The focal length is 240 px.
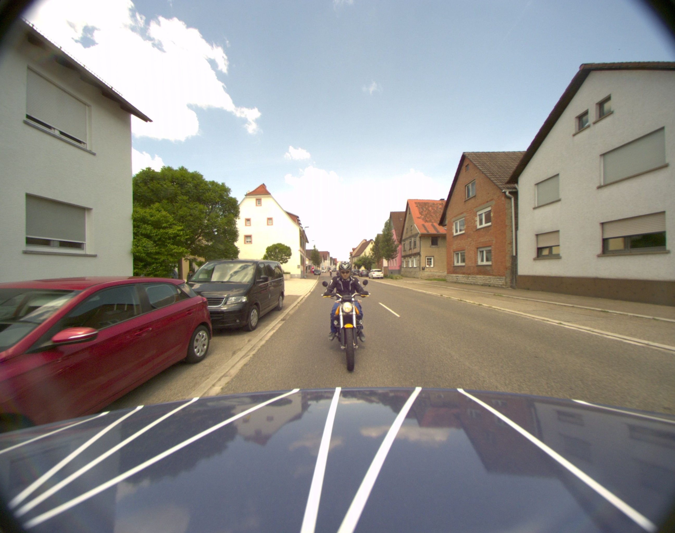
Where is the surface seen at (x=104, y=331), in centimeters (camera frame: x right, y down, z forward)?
(-280, 74, 283)

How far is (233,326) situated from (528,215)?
15.8 m

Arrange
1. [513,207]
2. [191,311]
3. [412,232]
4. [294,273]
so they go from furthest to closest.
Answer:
[294,273] > [412,232] > [513,207] > [191,311]

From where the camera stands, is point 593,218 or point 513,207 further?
point 513,207

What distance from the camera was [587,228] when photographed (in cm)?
995

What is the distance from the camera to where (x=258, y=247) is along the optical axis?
37.2 m

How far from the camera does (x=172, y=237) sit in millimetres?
9485

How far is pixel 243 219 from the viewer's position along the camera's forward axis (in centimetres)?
3720

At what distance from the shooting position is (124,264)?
26.4 ft

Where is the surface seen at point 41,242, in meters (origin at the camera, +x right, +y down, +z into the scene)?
(-7.50, -0.68, 5.97)

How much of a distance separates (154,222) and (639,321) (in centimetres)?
1552

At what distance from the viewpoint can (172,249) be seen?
9658 mm

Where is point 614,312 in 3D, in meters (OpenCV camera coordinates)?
(8.79, 1.39, 7.55)

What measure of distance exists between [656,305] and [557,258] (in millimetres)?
4260

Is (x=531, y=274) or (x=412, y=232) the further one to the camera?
(x=412, y=232)

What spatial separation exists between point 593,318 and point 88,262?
15.2 m

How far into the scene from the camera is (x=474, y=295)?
1344 centimetres

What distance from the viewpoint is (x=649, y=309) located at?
25.7ft

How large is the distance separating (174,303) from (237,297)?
6.27 feet

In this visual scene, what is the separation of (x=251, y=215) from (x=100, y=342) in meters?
37.3

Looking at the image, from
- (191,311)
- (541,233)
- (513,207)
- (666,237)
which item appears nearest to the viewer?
(191,311)

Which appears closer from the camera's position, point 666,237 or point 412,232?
point 666,237

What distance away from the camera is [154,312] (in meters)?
3.22
